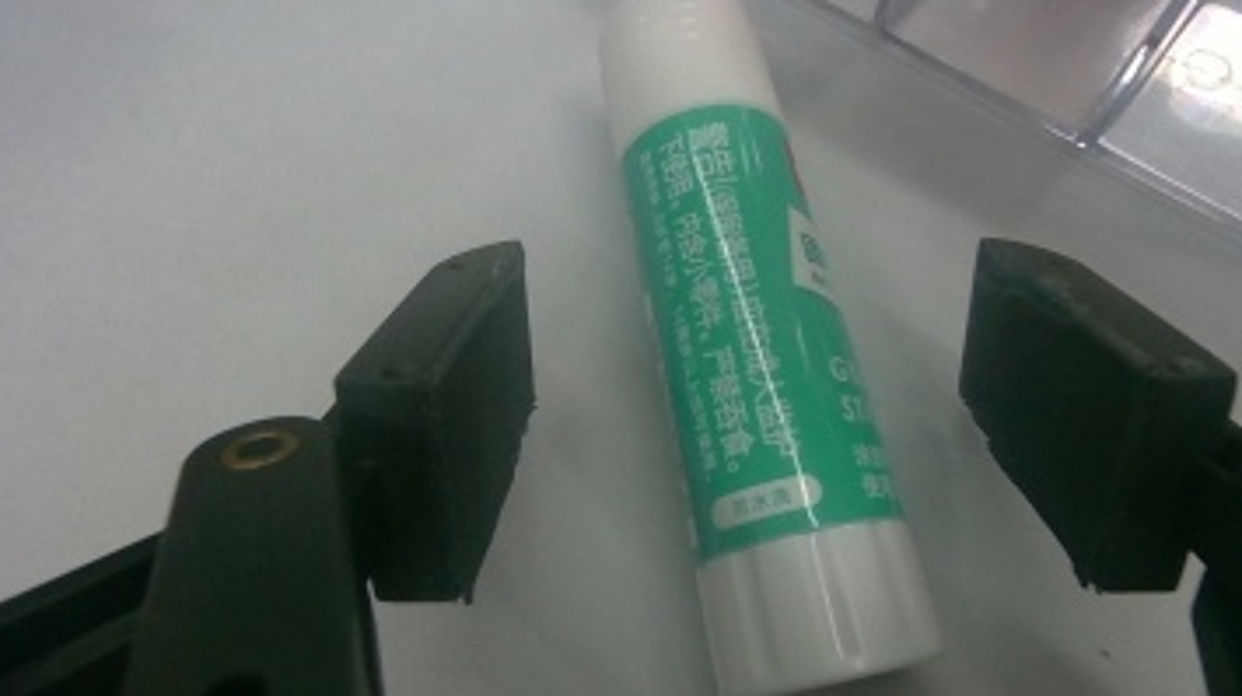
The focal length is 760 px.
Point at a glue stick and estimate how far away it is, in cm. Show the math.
Position in the image: (753, 389)
Endpoints: (663, 354), (840, 310)
Apparent size = √((840 − 663)² + (354 − 310)²) = 182 px
Physical size ≈ 2.2 cm
Depth = focal length × physical size ÷ apparent size = 760 × 2.2 ÷ 182 = 9.2 cm
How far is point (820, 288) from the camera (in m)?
0.094
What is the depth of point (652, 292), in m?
0.098
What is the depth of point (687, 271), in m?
0.094
